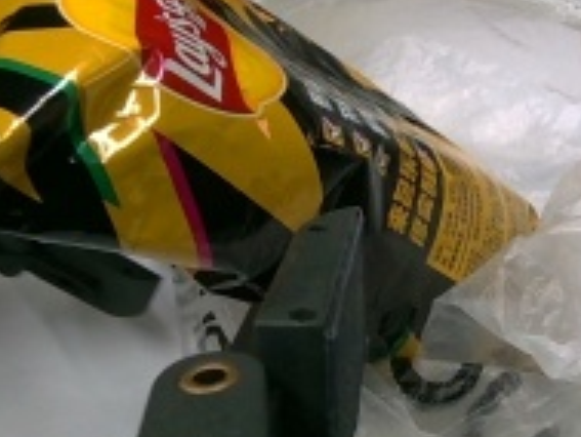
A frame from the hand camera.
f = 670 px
Q1. which of the spot at pixel 293,398 and the spot at pixel 38,290 does the camera see from farther away
A1. spot at pixel 38,290

Q2. Estimate how far the spot at pixel 1,373 lies from the spot at pixel 192,401 in the physical scene. (in centimetres) Round it. Leave out the unit.
A2. 25

Q3. Which has the larger distance to the camera, the spot at pixel 1,373 or the spot at pixel 192,401?
A3. spot at pixel 1,373

Q4. depth of the spot at pixel 296,315
(in centimetres) Round it. Leave out the unit.
A4. 7

Q5. What's the distance from my viewpoint to the spot at pixel 47,346 (centimetres)? Round it. Leave out the unit.
A5. 30

Q6. Distance of the spot at pixel 308,306 from the lens (centimetres)? Round it. Leave out the unit.
A6. 7

Q7. What distance separates the spot at pixel 47,346 from the spot at pixel 308,306 (centimetres)? Round it. Leave out the unit.
A7. 25

